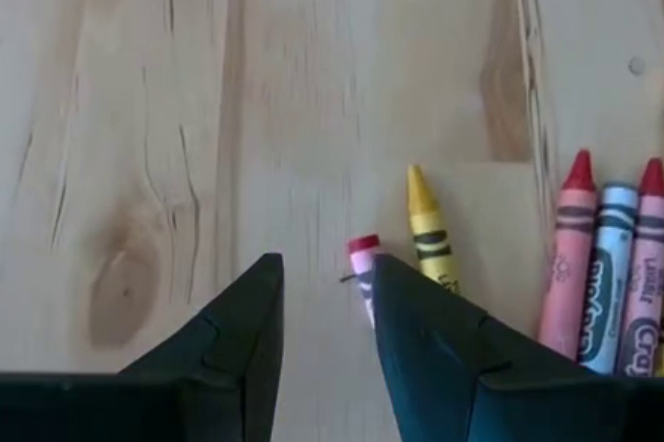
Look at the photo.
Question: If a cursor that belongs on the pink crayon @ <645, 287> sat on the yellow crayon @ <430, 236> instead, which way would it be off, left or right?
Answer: left

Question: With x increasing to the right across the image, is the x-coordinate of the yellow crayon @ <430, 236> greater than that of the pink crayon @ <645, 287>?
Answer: no

